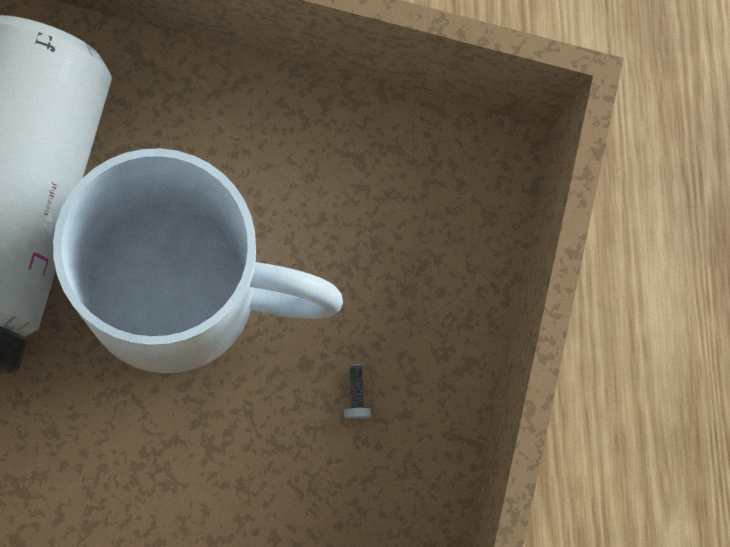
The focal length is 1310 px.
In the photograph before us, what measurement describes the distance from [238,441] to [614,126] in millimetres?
226

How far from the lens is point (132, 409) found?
559 mm

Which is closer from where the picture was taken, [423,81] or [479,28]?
[479,28]

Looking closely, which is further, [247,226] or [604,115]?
[604,115]

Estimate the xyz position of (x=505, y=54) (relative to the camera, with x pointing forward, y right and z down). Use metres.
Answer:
(0.531, 0.057, -0.089)

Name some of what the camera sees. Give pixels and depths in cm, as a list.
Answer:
- mug (171, 262): 56.9 cm

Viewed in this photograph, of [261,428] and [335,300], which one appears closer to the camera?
[335,300]

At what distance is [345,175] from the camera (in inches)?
23.15

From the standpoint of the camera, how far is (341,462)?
0.563 m

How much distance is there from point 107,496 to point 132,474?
0.54 inches

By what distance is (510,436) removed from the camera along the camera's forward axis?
51.5 cm

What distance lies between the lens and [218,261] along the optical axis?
571mm

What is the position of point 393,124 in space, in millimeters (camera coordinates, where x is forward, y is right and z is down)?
(595, 13, -68)

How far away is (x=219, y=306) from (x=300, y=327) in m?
0.036

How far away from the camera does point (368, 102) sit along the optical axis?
59.6cm

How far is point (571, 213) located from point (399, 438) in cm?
12.7

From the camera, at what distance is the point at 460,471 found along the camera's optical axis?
0.567 m

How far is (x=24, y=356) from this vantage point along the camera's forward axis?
1.836ft
